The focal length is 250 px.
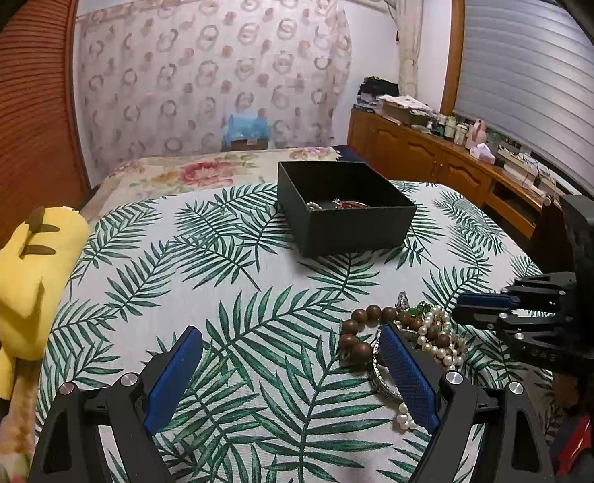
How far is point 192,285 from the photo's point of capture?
0.210 m

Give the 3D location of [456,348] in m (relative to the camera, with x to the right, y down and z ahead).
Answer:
(0.141, 0.090, 0.169)

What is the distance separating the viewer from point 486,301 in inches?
6.44

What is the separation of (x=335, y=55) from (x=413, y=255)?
2224 millimetres

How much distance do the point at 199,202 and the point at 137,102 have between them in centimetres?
192.5

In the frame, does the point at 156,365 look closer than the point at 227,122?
Yes

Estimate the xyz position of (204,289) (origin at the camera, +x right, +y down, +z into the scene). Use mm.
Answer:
(-83, 42, 208)

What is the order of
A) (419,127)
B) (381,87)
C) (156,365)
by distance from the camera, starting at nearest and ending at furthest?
(156,365)
(419,127)
(381,87)

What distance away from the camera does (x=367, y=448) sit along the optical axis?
0.112 metres

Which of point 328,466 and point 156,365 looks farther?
point 328,466

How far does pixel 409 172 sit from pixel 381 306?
5.525ft

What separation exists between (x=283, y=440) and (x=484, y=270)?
31.3 centimetres

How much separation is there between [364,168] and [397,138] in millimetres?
1629

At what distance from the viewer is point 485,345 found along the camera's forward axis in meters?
0.174

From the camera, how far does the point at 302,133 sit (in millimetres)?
2104

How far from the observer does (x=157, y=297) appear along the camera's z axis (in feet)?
0.636

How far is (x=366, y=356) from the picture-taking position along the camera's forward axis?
15.3 cm

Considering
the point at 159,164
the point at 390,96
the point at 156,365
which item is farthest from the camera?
the point at 390,96

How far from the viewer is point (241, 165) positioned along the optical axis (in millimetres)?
1204

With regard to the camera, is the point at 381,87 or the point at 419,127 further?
the point at 381,87

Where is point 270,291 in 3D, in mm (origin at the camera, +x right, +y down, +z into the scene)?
(-24, 43, 214)

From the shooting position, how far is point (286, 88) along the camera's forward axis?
1.839 m

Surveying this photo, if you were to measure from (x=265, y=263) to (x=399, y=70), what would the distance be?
243.1cm
